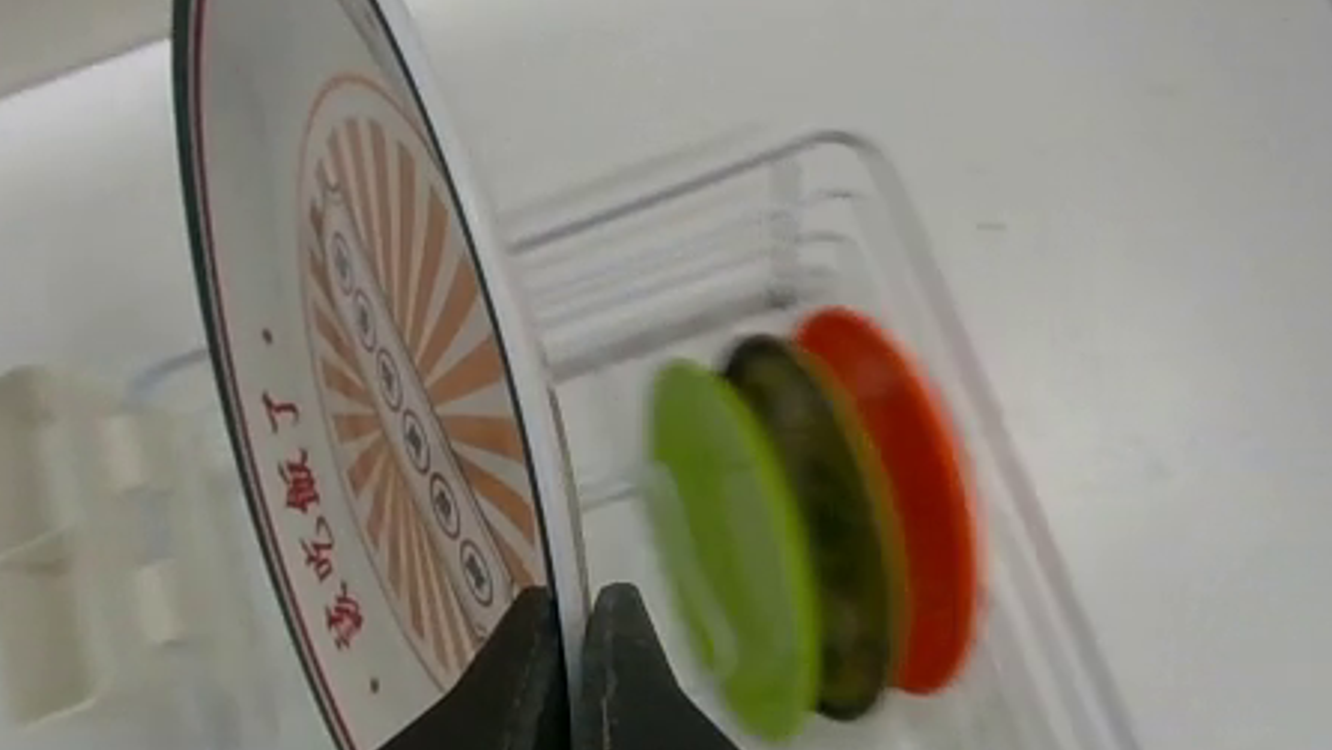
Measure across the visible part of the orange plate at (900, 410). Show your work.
Real span: about 12.6 cm
Edge pixels: (856, 315), (961, 667)
Span in pixels = sqrt((961 - 856)^2 + (667 - 315)^2) = 367 px
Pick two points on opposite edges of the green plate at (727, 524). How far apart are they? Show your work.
Real span: about 14.2 cm
Edge pixels: (673, 362), (795, 730)
Span in pixels = sqrt((795 - 673)^2 + (730 - 362)^2) = 388 px
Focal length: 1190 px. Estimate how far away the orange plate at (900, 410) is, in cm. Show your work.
Depth = focal length * real span / span in pixels = 1190 * 12.6 / 367 = 40.9 cm
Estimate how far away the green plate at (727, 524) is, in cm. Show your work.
Depth = focal length * real span / span in pixels = 1190 * 14.2 / 388 = 43.6 cm
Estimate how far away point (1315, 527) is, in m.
0.500
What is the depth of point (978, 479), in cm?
52.1
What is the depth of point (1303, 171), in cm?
53.9
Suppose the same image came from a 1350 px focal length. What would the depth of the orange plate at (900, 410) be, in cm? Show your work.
Depth = focal length * real span / span in pixels = 1350 * 12.6 / 367 = 46.3 cm
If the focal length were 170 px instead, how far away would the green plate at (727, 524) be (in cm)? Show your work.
Depth = focal length * real span / span in pixels = 170 * 14.2 / 388 = 6.2 cm
